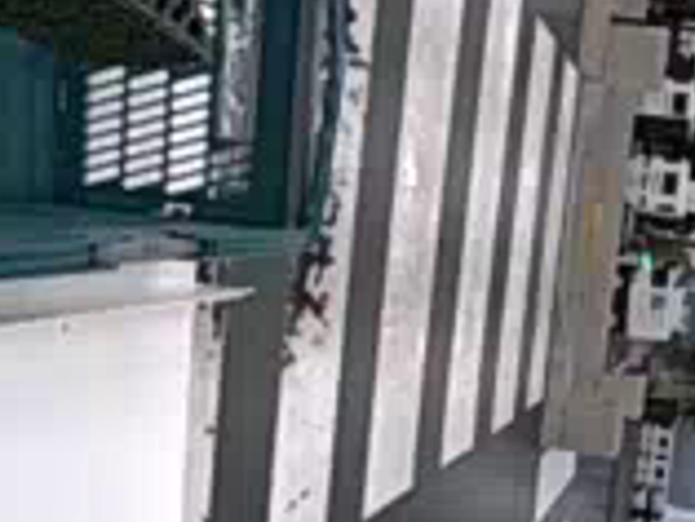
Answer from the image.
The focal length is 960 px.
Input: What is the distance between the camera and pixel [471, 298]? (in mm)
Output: 4407
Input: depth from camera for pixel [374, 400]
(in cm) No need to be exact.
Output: 334
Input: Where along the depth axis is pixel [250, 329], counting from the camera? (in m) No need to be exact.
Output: 2.48
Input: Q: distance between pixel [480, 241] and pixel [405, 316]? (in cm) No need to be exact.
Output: 101
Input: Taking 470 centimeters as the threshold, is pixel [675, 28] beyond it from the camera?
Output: yes
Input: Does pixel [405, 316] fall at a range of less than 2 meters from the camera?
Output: no
